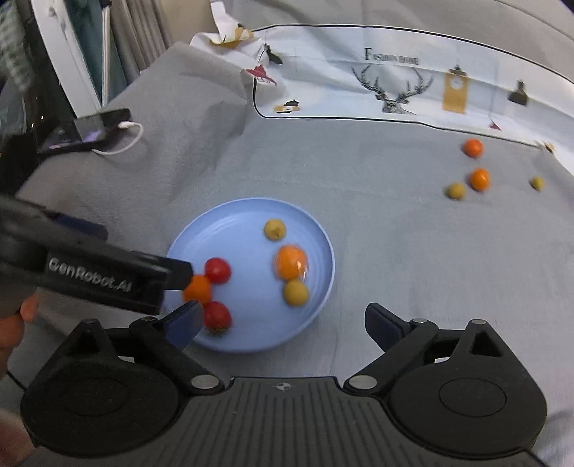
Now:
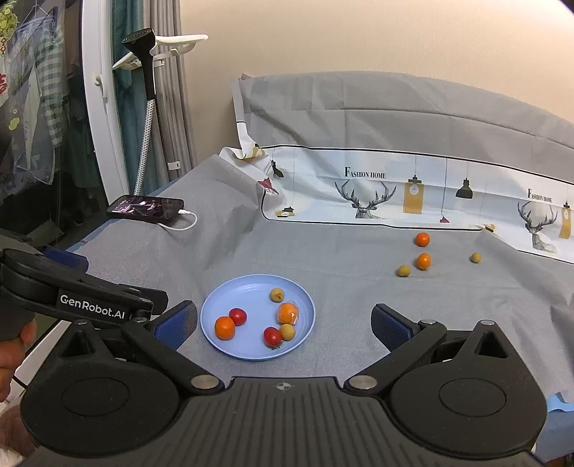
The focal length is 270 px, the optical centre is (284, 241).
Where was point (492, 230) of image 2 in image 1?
[551, 150]
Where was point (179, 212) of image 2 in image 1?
[121, 126]
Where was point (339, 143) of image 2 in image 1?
[355, 19]
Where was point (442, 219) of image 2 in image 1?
[492, 125]
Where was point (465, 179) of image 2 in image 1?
[519, 80]
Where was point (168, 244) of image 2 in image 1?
[108, 176]
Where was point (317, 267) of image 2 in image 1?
[335, 181]
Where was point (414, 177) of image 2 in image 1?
[457, 67]
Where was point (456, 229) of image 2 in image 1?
[511, 141]
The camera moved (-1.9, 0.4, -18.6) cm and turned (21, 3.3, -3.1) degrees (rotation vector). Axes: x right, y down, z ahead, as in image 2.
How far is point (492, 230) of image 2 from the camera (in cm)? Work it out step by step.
Same point in image 1: (551, 150)
Lens distortion: too large to triangulate
Estimated depth: about 60.4 cm
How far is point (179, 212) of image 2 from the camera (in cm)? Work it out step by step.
Same point in image 1: (121, 126)
Lens distortion: too large to triangulate
Estimated depth: about 48.5 cm
